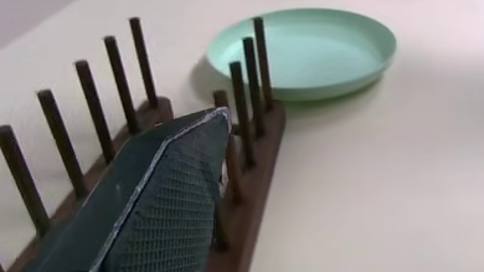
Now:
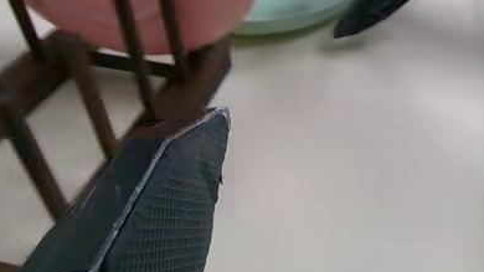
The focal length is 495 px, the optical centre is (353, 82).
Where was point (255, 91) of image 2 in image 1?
[317, 142]
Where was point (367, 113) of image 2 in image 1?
[413, 153]
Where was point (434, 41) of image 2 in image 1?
[457, 94]
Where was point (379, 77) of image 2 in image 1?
[416, 125]
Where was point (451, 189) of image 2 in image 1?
out of view
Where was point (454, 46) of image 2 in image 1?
[474, 96]
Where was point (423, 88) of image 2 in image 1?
[454, 131]
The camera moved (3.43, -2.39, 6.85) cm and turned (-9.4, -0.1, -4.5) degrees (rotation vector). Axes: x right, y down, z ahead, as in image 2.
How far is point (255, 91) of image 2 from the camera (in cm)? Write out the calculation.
Same point in image 1: (317, 142)
Lens distortion: small
With the camera's turn undone = (317, 142) rotated by (9.4, 0.1, 4.5) degrees = (317, 58)
Disparity in x = 317 − 255 = 62 px
Pixels from centre = 317 − 353 = -36 px
Depth = (focal length × move right − pixels from centre × move ahead) / disparity = (495 × 3.43 − (-36) × 6.85) / 62 = (1697.85 − (-246.6)) / 62 = 1944.45 / 62 = 31.4 cm
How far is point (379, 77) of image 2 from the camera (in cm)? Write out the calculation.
Same point in image 1: (416, 125)
Lens distortion: small
With the camera's turn undone = (416, 125) rotated by (9.4, 0.1, 4.5) degrees = (416, 49)
Disparity in x = 416 − 379 = 37 px
Pixels from centre = 416 − 353 = 63 px
Depth = (focal length × move right − pixels from centre × move ahead) / disparity = (495 × 3.43 − 63 × 6.85) / 37 = (1697.85 − 431.55) / 37 = 1266.3 / 37 = 34.2 cm
